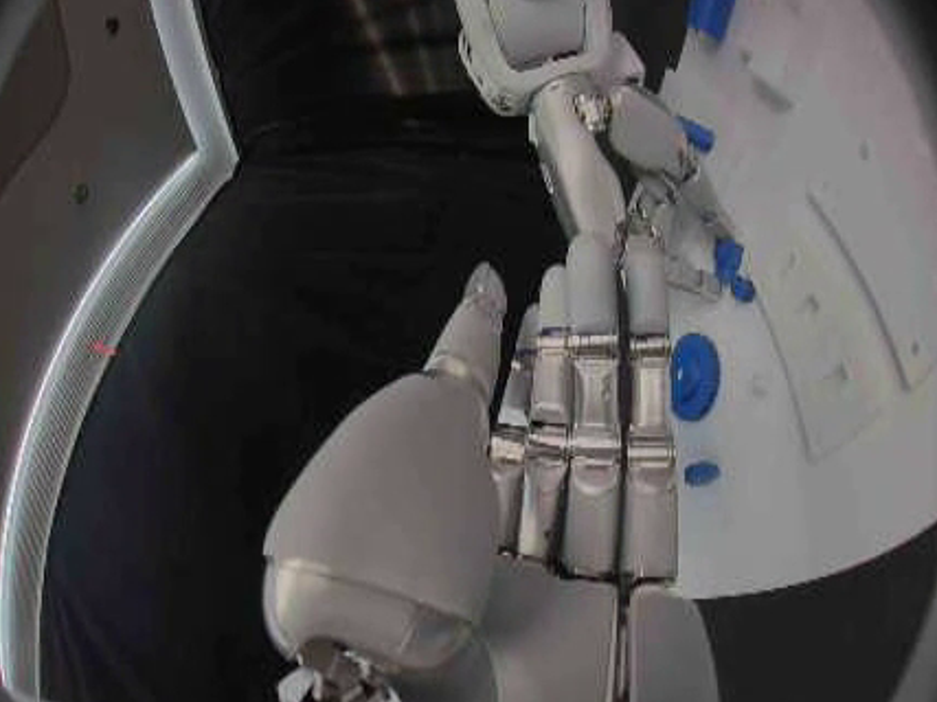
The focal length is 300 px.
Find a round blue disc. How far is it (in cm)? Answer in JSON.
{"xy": [694, 378], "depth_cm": 20.3}
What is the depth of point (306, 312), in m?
0.899
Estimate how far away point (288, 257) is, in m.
1.028
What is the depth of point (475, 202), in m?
1.102
